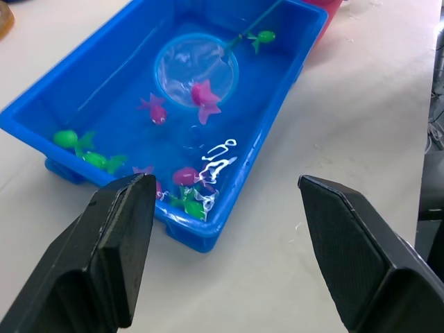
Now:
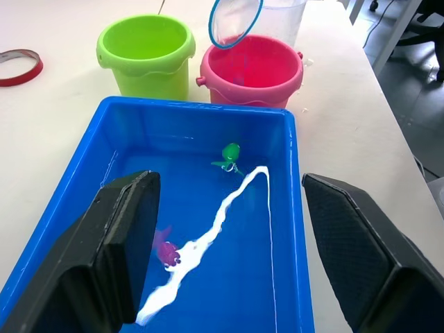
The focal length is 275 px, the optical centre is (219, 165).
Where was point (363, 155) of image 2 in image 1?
[383, 91]
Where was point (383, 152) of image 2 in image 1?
[405, 95]
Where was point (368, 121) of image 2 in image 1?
[404, 67]
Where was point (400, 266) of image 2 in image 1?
on the gripper
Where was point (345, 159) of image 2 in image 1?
[365, 87]
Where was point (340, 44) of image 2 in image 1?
out of view
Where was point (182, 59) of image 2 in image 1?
out of view
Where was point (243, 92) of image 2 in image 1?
out of view
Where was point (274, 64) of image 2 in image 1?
out of view
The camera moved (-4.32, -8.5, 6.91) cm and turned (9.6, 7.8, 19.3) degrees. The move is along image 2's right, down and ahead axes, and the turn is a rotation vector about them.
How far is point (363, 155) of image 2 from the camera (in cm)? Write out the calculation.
In image 1: (383, 91)
Lens distortion: small
Without the rotation = (383, 91) rotated by (-9.6, -7.8, -19.3) degrees = (309, 102)
Parallax in x = 309 − 363 = -54 px
Pixels from centre = 309 − 219 = 90 px
Depth = (focal length × move right − pixels from centre × move ahead) / parallax = (275 × (-4.32) − 90 × 6.91) / (-54) = (-1188 − 621.9) / (-54) = -1809.9 / (-54) = 33.5 cm
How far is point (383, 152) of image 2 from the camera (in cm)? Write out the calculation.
In image 1: (405, 95)
Lens distortion: too large to triangulate
Depth by eye ≈ 34.4 cm
